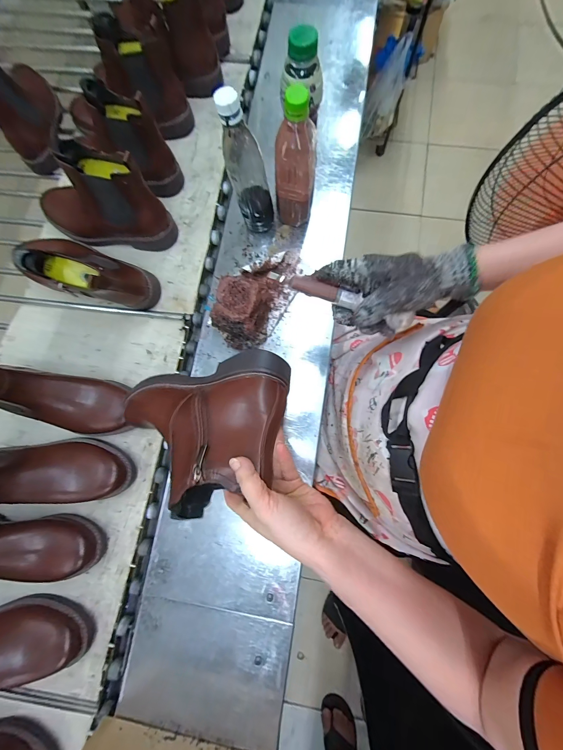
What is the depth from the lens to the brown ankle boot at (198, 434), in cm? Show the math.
Opposite edges: (133, 426), (282, 359)
True size across the line of sight: about 20.9 cm
Size in the image = sqrt((282 - 133)^2 + (426 - 359)^2) = 163 px
Focal length: about 300 px
Depth = focal length * true size / size in the image = 300 * 20.9 / 163 = 38.5 cm
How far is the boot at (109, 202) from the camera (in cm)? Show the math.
Opposite edges: (40, 196), (178, 233)
True size across the line of sight: about 25.1 cm
Size in the image = sqrt((178 - 40)^2 + (233 - 196)^2) = 143 px
Depth = focal length * true size / size in the image = 300 * 25.1 / 143 = 52.7 cm
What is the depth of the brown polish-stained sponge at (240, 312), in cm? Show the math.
Opposite edges: (240, 274), (240, 350)
True size across the line of sight: about 12.2 cm
Size in the image = 350 - 274 = 76 px
Depth = focal length * true size / size in the image = 300 * 12.2 / 76 = 48.2 cm
